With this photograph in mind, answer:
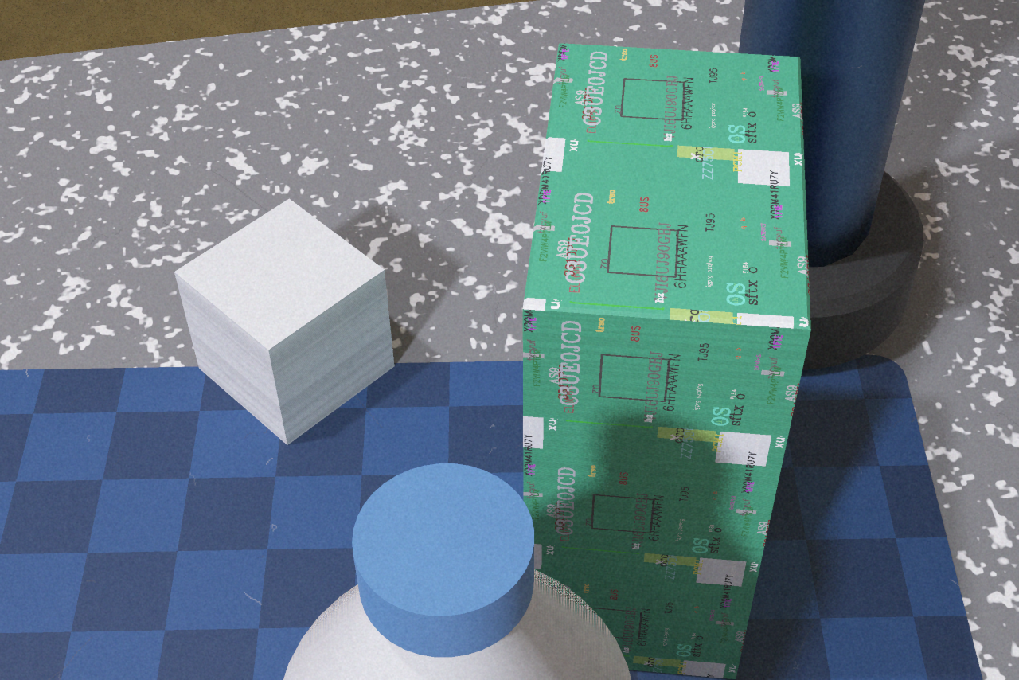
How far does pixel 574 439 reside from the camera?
359 millimetres

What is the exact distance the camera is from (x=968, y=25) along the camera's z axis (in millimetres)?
649

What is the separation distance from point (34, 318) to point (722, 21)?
12.58 inches

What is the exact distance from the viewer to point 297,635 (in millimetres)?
449

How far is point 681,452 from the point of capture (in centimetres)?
35.8

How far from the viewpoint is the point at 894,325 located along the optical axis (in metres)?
0.521

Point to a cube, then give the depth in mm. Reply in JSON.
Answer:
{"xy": [287, 318], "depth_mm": 470}

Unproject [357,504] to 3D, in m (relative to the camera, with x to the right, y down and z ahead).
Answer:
(-0.049, 0.054, 0.481)

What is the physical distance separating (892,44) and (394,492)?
0.257m

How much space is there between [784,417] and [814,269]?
16.7 centimetres

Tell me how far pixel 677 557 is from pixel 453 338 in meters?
0.162

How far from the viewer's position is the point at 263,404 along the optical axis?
49.3 cm

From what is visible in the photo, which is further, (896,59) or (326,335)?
(326,335)

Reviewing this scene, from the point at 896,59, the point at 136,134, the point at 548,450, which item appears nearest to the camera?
the point at 548,450

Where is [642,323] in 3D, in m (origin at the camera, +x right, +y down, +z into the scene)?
(0.029, -0.004, 0.325)

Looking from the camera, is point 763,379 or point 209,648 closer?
point 763,379

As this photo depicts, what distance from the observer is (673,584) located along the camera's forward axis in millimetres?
402

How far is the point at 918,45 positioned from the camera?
0.639m
